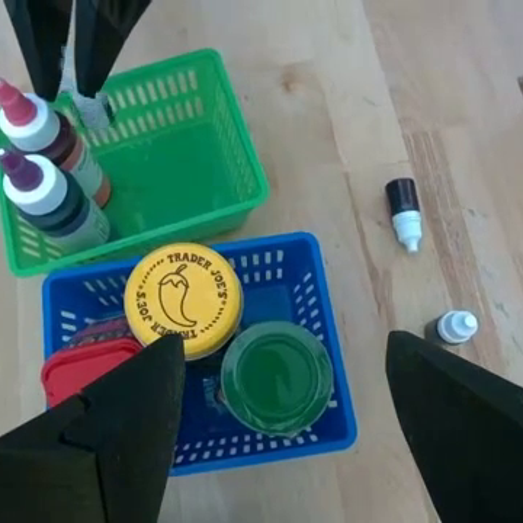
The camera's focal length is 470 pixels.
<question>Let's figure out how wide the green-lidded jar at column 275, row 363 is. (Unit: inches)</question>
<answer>Probably around 1.7in.</answer>
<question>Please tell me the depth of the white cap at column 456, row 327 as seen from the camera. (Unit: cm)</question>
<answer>25.3cm.</answer>
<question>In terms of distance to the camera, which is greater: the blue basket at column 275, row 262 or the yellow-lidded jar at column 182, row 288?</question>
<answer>The blue basket is further away.</answer>
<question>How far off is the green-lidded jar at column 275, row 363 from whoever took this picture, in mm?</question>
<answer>Roughly 186mm from the viewpoint.</answer>
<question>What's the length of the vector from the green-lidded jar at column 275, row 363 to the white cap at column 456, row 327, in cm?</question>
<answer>Around 12.4cm.</answer>
